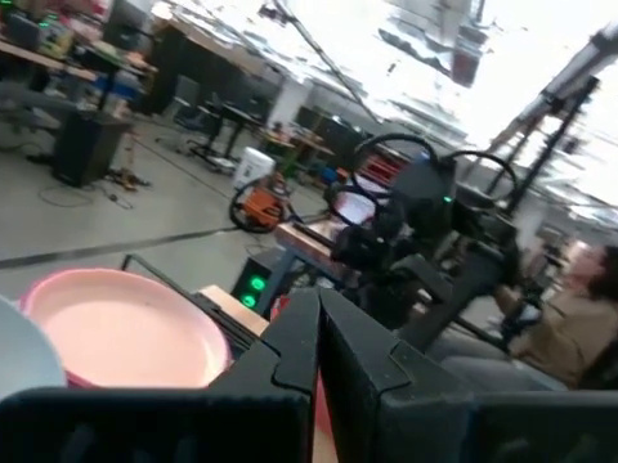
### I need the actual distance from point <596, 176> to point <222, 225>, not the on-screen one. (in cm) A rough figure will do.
Estimated: 407 centimeters.

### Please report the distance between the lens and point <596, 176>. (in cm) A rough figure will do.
It's 470 centimeters away.

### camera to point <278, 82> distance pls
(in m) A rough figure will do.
It's about 5.41 meters away.

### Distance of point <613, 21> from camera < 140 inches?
yes

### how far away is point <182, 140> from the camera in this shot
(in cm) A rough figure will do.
Somewhere near 598 centimeters.

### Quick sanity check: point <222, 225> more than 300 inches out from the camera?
no

